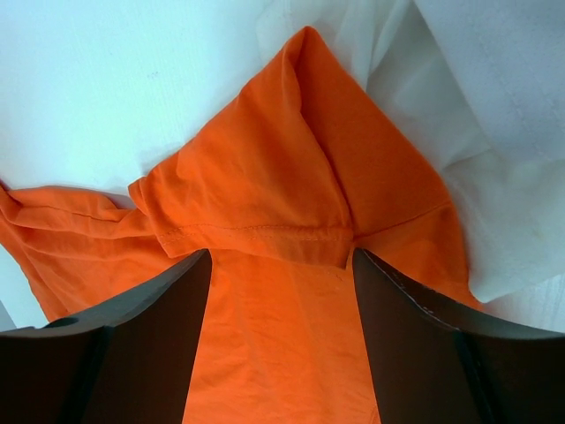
Operator: Work out how far the orange t-shirt at (274, 353) is from the camera's viewpoint. Report lengths in centimetres.
Robot: 25.6
Operator: What distance is point (146, 157) from the camera at? Report lengths in centimetres.
Robot: 24.1
Operator: What's the z-distance of point (303, 211) from the camera? Report lengths in centimetres.
Robot: 15.9
Operator: Is point (530, 154) out past 19 cm from the camera?
Robot: nope
Operator: How far do you reckon point (530, 154) is from the orange t-shirt at (274, 353)? Report lengths in centimetres.
Robot: 21.5
Operator: Is point (210, 149) located more distant from the camera compared to point (277, 376)?
Robot: nope
Operator: depth of point (186, 239)
Report lengths in centimetres.
Robot: 22.9
